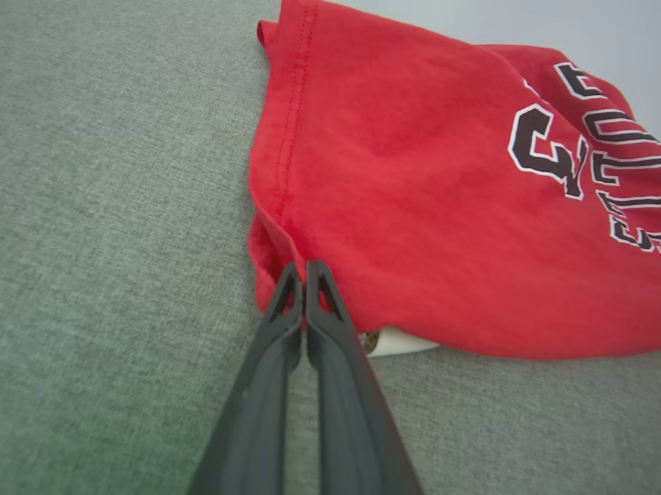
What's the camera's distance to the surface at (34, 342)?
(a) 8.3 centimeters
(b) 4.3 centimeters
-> a
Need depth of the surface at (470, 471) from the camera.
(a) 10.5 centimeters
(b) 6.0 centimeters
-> a
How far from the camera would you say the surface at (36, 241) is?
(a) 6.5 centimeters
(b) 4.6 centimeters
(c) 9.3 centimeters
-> c
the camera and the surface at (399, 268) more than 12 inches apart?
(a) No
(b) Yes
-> a
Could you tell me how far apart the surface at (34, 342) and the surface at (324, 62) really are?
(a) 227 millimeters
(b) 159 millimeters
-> b
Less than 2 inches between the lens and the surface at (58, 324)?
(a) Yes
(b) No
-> b
